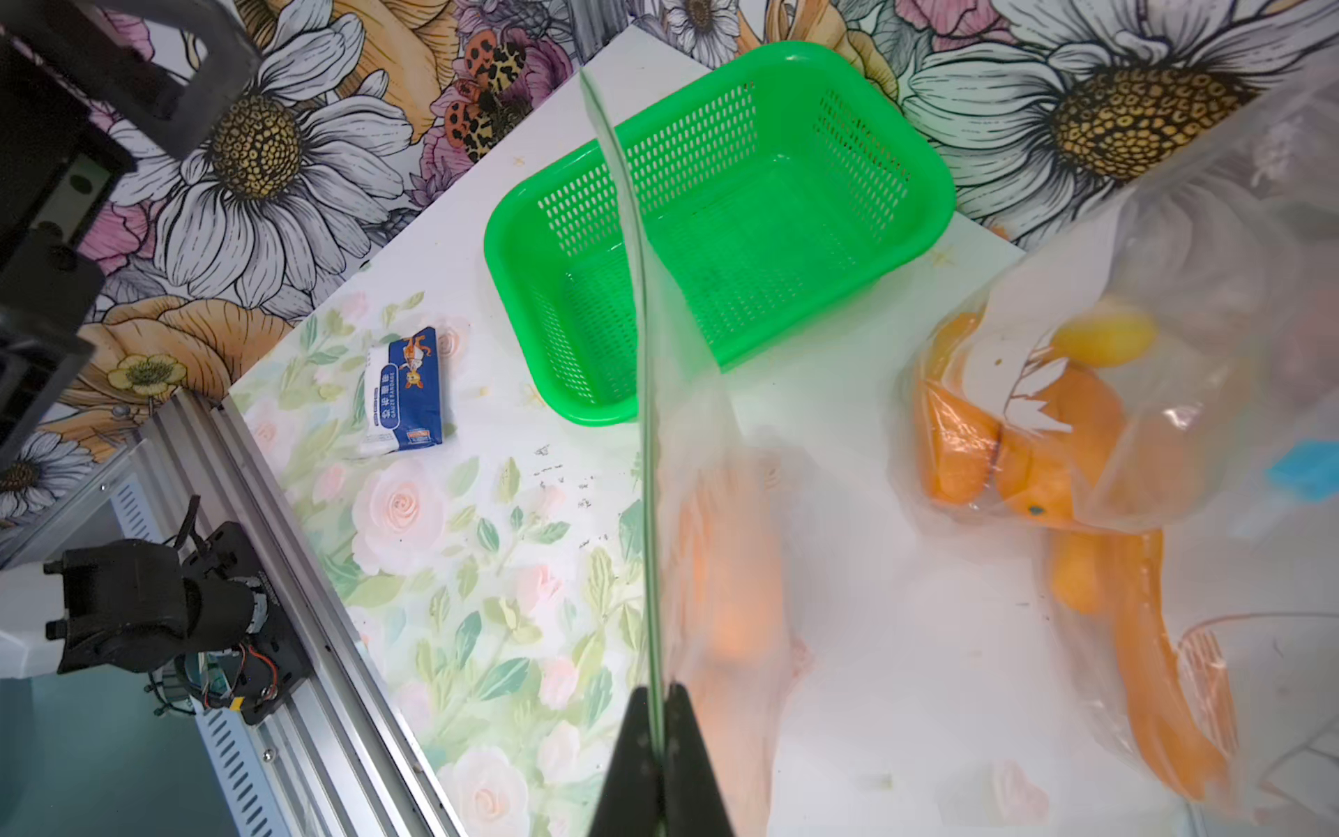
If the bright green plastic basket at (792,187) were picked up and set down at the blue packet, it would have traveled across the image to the left.
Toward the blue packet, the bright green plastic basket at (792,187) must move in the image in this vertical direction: down.
